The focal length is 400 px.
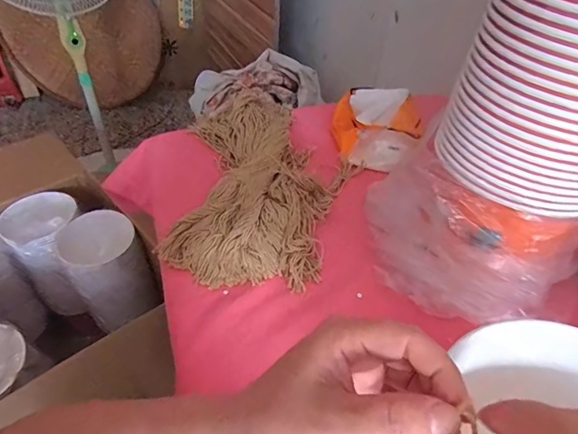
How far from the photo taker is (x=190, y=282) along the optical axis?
43.1cm

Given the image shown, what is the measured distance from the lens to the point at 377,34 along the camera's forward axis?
104.9 centimetres

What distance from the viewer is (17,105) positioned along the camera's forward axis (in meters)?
2.208

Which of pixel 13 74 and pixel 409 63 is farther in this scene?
pixel 13 74

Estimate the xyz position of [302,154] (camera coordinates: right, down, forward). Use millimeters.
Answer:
(20, -92, 598)

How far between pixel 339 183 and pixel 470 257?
213mm

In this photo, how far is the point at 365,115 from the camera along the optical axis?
0.611m

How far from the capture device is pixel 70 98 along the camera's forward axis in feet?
7.644

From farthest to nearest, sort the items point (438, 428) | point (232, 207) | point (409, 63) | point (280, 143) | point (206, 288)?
point (409, 63) → point (280, 143) → point (232, 207) → point (206, 288) → point (438, 428)

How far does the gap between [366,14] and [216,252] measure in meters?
0.844

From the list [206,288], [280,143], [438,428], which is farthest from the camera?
[280,143]

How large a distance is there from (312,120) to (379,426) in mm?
635

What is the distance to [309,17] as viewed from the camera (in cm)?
173.9

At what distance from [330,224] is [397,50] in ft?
2.419

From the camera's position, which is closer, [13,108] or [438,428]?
[438,428]

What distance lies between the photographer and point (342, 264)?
0.468m

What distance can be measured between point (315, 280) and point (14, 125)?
2.412m

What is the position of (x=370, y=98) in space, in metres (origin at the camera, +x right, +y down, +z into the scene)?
(0.124, -0.180, 0.620)

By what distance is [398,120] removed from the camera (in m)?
0.581

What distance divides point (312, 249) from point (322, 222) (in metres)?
0.061

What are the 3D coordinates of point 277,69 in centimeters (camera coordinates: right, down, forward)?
(-3.3, -42.3, 116.8)

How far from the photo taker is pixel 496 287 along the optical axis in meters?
0.396
